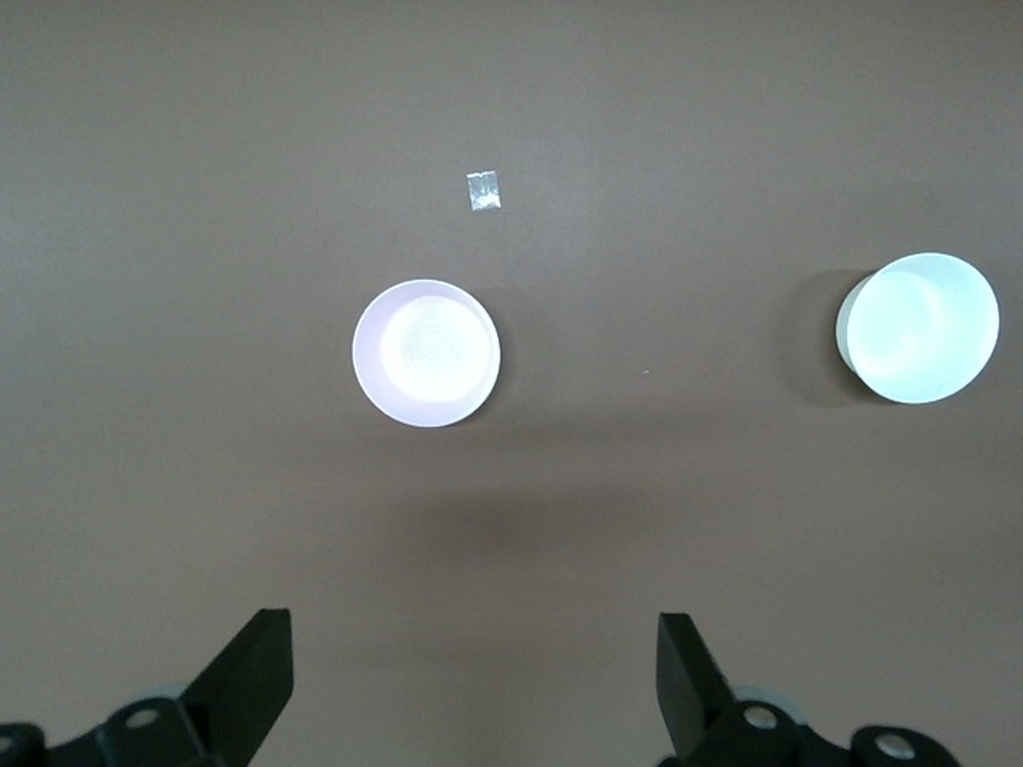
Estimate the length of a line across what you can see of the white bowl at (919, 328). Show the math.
Actual span ≈ 11.6 cm
Edge pixels: (882, 267), (959, 391)
Span in pixels = √((959 − 882)² + (391 − 267)²) = 146 px
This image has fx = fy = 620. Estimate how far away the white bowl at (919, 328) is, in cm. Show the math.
Depth = focal length × actual span / span in pixels = 620 × 11.6 / 146 = 49.3 cm
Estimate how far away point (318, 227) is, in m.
0.528
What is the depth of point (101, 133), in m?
0.520
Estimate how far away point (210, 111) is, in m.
0.515
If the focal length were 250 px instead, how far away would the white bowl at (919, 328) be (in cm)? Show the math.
Depth = focal length × actual span / span in pixels = 250 × 11.6 / 146 = 19.9 cm
